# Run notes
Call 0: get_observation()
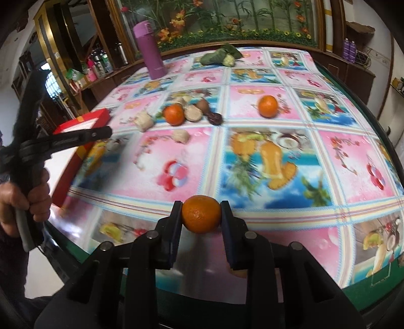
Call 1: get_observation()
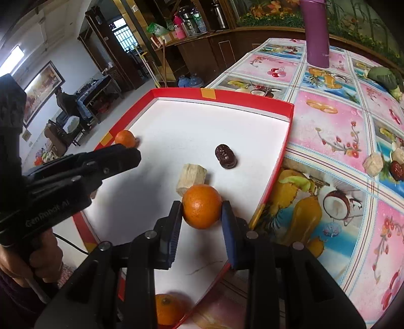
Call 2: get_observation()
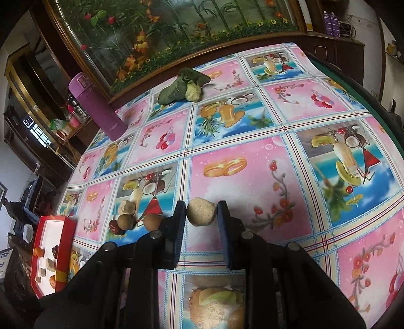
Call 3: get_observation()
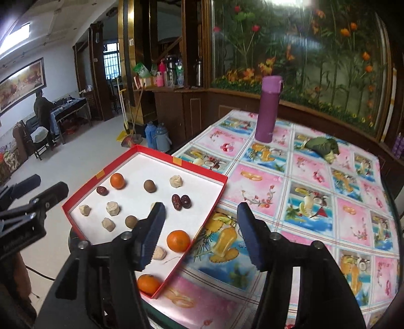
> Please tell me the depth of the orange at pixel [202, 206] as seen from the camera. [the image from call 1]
Maybe 10.8cm.
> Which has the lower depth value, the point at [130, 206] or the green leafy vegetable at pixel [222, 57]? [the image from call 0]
That would be the point at [130, 206].
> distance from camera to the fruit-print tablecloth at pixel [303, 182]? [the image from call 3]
The camera is 32.7cm from the fruit-print tablecloth at pixel [303, 182].
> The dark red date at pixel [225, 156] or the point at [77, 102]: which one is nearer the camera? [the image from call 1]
I'd say the dark red date at pixel [225, 156].
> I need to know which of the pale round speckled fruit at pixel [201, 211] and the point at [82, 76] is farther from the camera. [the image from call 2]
Farther: the point at [82, 76]
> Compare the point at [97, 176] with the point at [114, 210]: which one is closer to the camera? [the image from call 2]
The point at [114, 210], by the look of it.
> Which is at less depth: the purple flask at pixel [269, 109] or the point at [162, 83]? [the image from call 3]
It looks like the purple flask at pixel [269, 109] is nearer.
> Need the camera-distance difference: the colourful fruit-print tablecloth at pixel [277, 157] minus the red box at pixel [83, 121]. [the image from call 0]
Around -15.9cm, I think.
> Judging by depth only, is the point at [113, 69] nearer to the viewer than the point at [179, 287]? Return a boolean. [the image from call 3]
False
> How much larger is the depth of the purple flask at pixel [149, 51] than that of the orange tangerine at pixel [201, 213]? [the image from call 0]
Estimated 28.2cm.
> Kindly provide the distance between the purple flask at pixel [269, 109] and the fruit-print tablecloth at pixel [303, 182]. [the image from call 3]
They're about 23.6cm apart.
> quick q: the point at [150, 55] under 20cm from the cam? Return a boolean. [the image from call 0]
False
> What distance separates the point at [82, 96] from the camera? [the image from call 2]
The camera is 27.6cm from the point at [82, 96].
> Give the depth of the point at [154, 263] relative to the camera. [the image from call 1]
That's 6.5cm.
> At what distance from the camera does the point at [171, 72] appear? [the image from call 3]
156.3cm.
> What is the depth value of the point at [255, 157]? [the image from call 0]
The depth is 17.4cm.
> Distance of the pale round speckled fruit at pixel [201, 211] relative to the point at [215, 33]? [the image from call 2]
122.5cm
